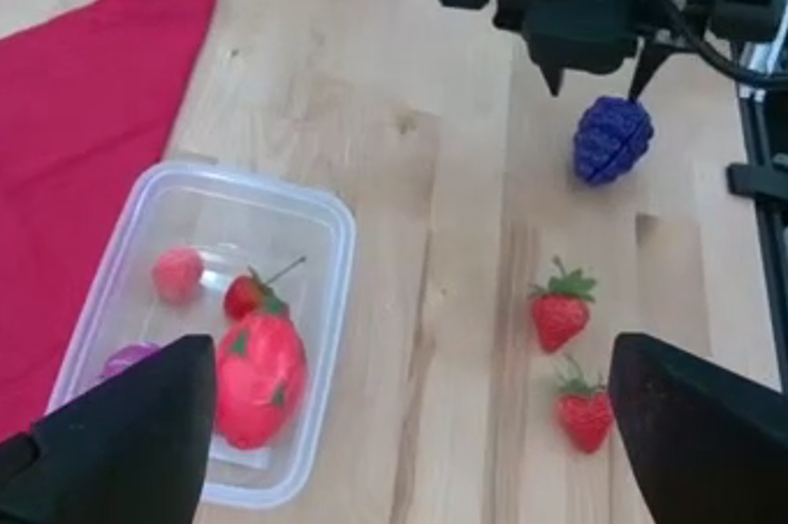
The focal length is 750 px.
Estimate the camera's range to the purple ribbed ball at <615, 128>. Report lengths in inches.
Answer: 19.5in, roughly.
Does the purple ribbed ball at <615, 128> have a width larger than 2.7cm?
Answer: Yep
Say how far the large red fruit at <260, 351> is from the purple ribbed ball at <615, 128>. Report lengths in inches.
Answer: Close to 11.2in.
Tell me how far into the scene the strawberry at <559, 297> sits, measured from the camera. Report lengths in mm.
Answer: Approximately 437mm.
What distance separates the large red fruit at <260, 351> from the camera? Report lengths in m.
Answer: Depth: 0.368m.
